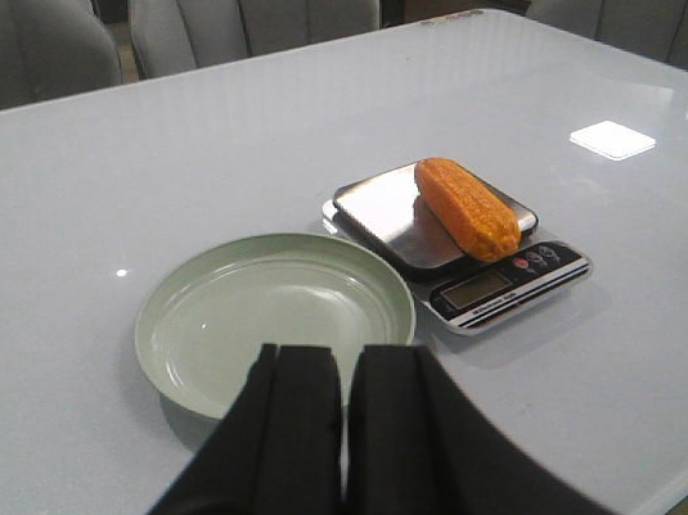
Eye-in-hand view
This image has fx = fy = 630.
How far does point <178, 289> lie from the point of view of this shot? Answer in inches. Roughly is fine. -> 19 inches
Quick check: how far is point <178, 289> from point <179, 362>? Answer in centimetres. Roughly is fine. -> 7 centimetres
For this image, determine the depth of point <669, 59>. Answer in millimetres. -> 1081 millimetres
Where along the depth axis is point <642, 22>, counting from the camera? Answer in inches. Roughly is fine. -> 42 inches
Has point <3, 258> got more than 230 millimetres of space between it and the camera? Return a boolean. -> true
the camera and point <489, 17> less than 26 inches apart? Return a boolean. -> false
